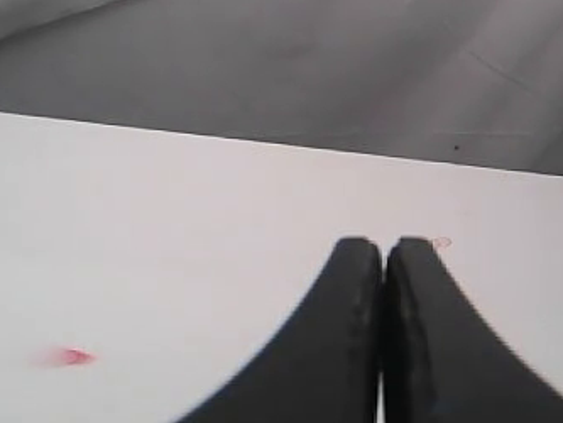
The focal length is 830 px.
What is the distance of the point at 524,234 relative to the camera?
59.0 centimetres

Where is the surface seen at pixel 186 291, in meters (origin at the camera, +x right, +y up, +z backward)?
(-0.055, -0.047, -0.516)

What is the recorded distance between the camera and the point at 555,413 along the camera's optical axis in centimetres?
7.3

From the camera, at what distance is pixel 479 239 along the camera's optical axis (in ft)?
1.906

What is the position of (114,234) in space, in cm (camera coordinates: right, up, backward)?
(-10.8, -1.4, -56.8)

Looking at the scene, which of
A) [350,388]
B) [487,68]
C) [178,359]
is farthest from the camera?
[487,68]

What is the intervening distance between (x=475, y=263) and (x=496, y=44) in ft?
1.353

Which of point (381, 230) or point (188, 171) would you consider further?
point (188, 171)

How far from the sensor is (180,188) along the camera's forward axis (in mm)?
626

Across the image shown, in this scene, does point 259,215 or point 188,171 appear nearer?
point 259,215

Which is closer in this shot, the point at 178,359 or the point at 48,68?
the point at 178,359

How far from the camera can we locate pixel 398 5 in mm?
884

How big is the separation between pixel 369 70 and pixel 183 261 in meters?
0.456

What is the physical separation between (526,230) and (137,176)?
0.949 feet

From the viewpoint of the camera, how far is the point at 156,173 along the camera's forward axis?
64.5 centimetres

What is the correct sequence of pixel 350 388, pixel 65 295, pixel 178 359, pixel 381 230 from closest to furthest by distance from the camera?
1. pixel 350 388
2. pixel 178 359
3. pixel 65 295
4. pixel 381 230

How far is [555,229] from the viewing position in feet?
1.966

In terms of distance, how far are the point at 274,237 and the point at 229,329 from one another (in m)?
0.100

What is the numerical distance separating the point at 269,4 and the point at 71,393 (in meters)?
0.566

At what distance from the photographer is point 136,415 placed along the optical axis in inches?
16.88

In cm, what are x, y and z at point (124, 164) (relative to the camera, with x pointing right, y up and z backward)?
(-11.9, 3.6, -65.3)

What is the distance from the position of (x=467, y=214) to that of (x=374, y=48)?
353mm

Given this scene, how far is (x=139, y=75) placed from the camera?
0.964 m
